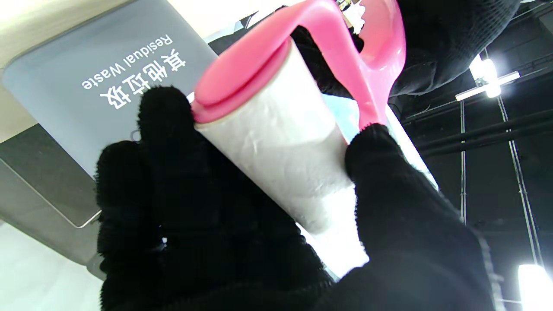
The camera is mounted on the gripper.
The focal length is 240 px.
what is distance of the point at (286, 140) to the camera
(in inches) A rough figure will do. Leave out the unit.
3
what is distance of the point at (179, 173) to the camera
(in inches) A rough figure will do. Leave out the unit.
3
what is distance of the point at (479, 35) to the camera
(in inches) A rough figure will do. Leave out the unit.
5
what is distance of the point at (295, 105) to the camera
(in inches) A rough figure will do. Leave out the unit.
3
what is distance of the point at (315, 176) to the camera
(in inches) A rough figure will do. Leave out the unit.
4
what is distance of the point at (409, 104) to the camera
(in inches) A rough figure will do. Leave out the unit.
167
